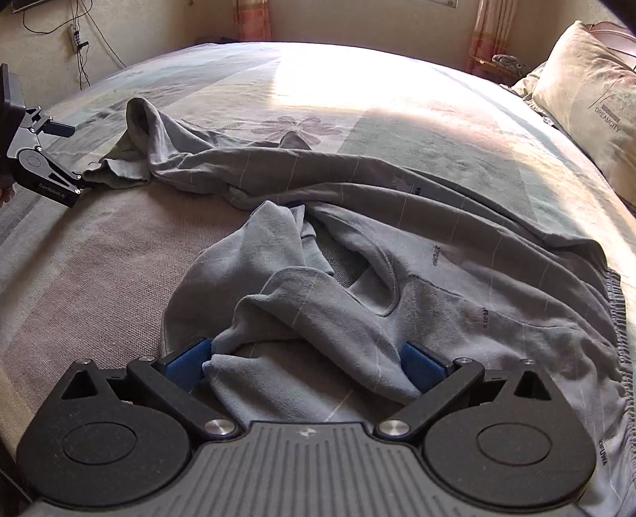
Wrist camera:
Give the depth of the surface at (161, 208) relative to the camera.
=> Estimated at 23.7 centimetres.
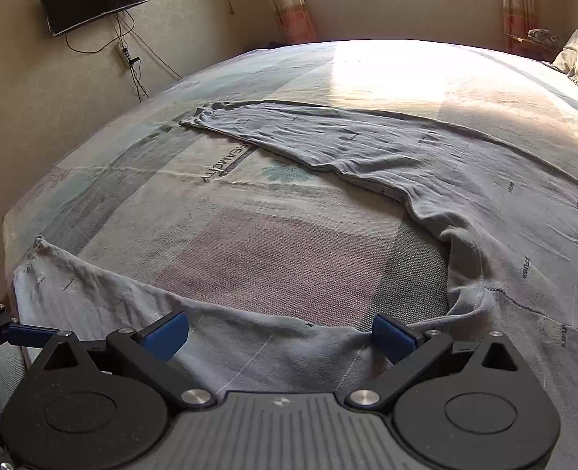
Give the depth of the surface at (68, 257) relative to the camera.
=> Estimated at 28.9 centimetres.
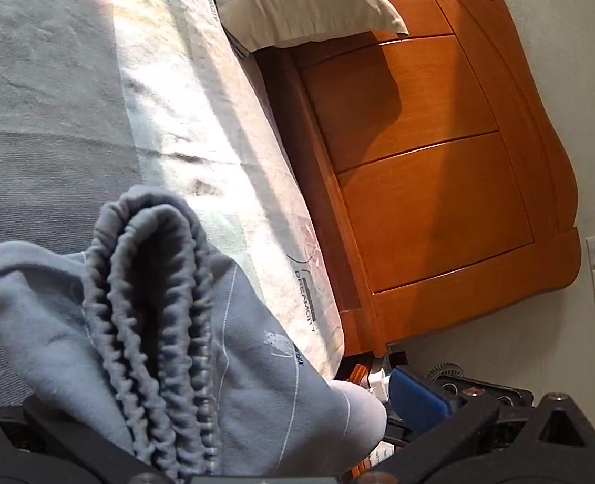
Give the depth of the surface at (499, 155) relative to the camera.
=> Estimated at 77.6 centimetres.
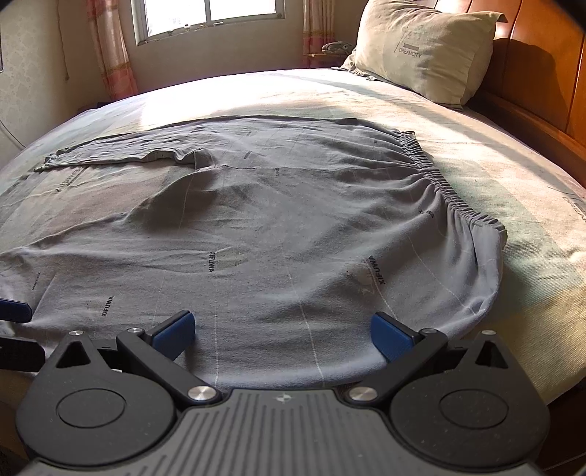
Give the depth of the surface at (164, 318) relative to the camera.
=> Estimated at 15.6 centimetres.
